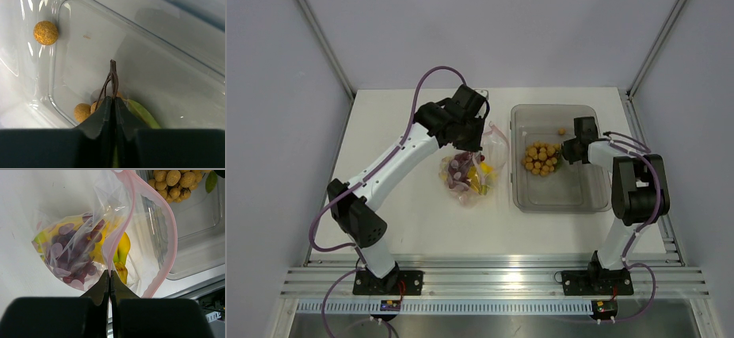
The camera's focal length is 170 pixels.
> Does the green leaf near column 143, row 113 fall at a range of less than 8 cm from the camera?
no
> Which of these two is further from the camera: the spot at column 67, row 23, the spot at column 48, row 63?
the spot at column 48, row 63
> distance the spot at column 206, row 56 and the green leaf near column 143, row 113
approx. 7 cm
